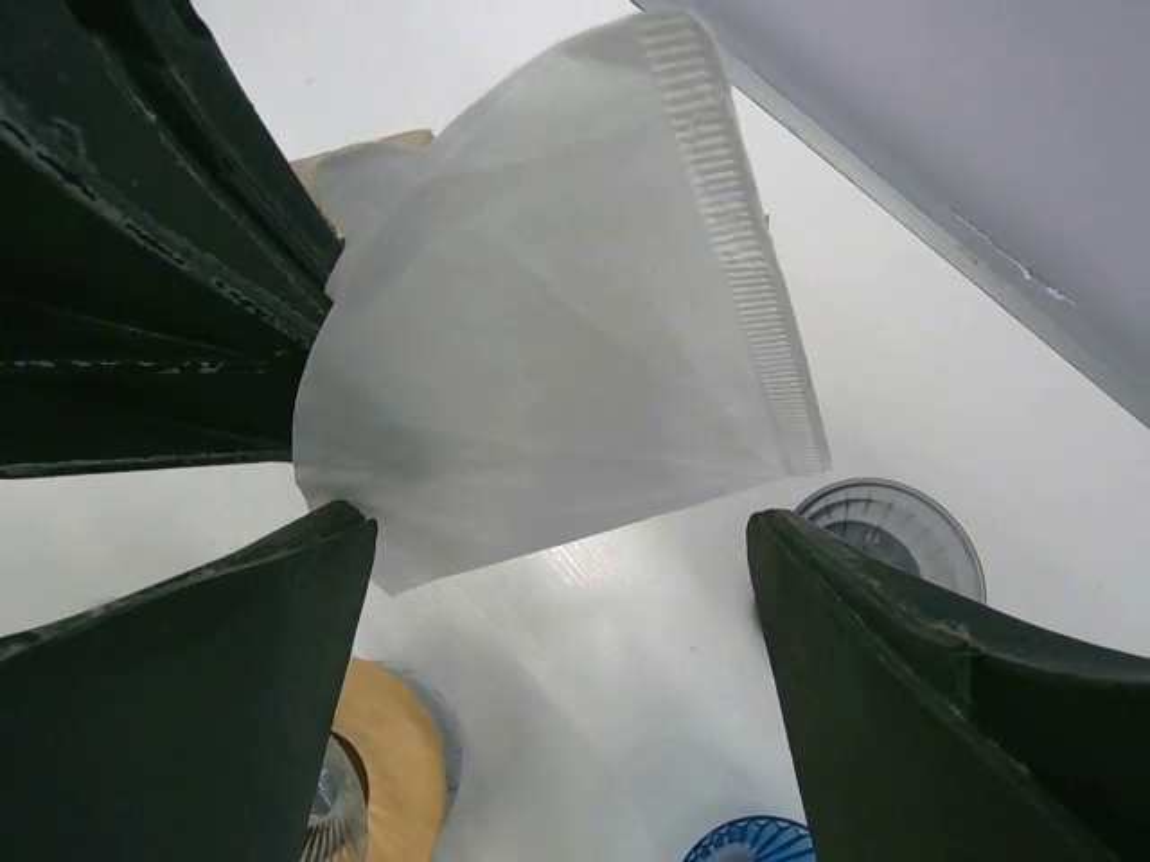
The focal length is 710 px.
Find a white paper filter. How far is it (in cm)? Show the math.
Location: (557, 354)
Edges: (310, 363), (766, 232)
Size in pixels = sqrt((766 - 310)^2 + (363 - 232)^2) = 474 px
True size: about 7.1 cm
Depth = focal length * true size / size in pixels = 710 * 7.1 / 474 = 10.6 cm
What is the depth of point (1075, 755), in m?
0.054
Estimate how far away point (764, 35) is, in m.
0.539
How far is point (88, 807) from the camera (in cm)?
6.5
